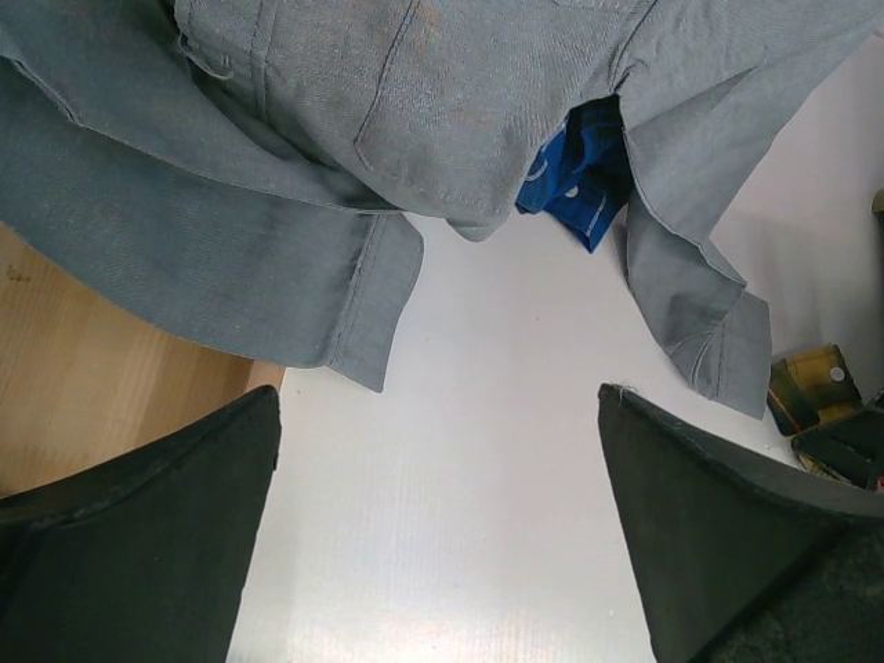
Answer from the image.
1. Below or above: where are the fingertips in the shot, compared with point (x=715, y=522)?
above
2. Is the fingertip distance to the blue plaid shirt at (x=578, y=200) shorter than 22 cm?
no
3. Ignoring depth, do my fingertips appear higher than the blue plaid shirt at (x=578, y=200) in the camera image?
no
